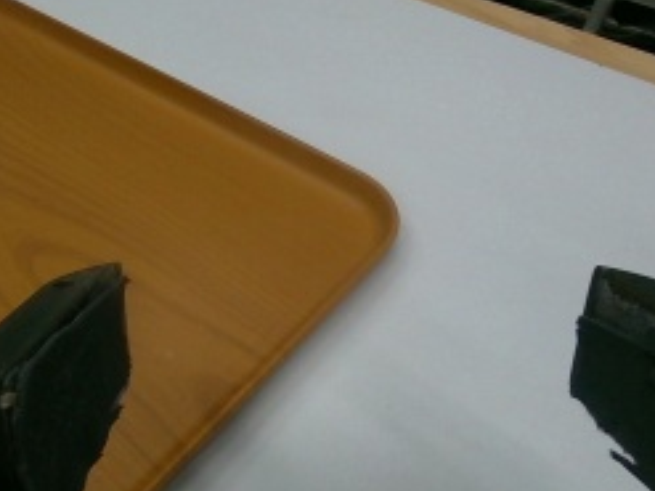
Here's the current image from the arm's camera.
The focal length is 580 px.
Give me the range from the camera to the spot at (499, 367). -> 21.5cm.
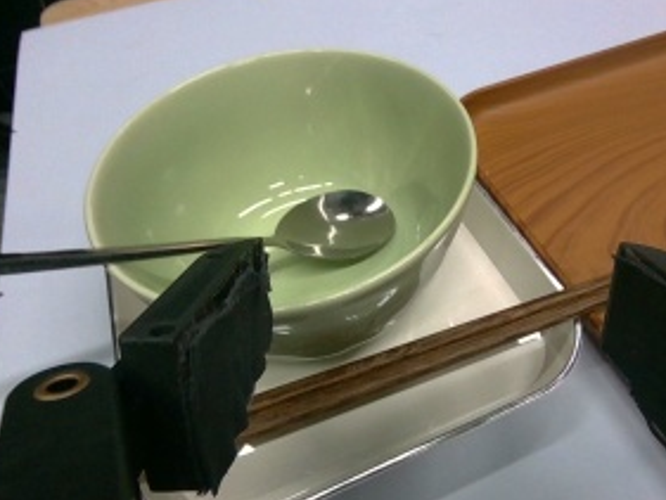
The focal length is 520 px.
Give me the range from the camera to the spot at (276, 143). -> 21.6cm.
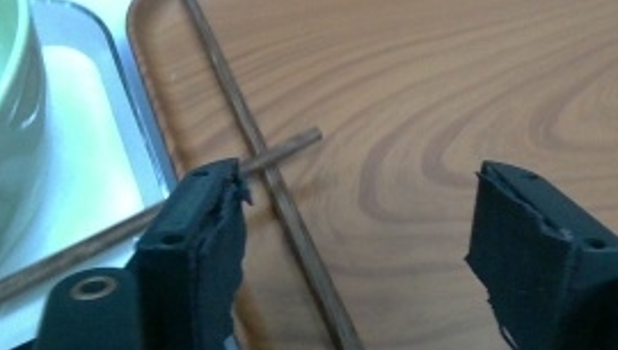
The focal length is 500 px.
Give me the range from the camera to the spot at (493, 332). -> 14.6cm.
